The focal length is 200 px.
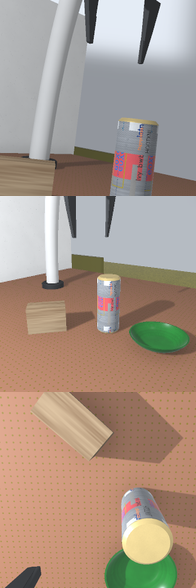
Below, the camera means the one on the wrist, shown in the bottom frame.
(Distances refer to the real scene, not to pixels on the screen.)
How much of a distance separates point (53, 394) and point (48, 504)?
0.564ft

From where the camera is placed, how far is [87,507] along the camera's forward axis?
343 mm

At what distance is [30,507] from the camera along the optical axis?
13.90 inches

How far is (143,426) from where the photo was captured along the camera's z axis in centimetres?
30.0

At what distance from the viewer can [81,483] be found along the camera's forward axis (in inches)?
13.12

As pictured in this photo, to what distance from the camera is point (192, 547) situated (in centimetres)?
34.2

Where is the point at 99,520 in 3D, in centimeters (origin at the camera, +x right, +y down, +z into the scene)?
(0.4, 5.2, 34.7)

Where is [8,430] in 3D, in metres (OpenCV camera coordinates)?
(-0.132, -0.090, 0.324)

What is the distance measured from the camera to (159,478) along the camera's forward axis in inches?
12.51

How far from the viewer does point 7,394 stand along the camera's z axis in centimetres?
31.1

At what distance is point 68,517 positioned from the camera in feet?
1.152

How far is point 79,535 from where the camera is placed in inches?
14.08

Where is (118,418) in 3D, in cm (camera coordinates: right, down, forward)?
(3.1, -10.6, 30.1)
